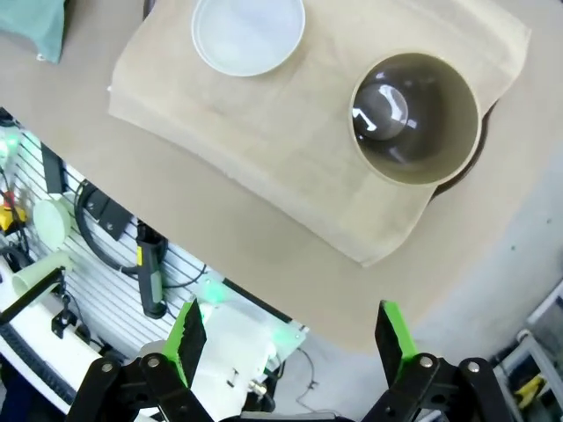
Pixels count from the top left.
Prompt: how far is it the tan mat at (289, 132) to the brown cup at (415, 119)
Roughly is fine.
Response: around 14 centimetres

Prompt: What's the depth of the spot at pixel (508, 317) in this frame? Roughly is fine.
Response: around 137 centimetres

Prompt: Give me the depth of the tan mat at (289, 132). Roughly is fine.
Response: around 35 centimetres

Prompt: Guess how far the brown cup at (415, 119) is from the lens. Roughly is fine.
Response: around 28 centimetres

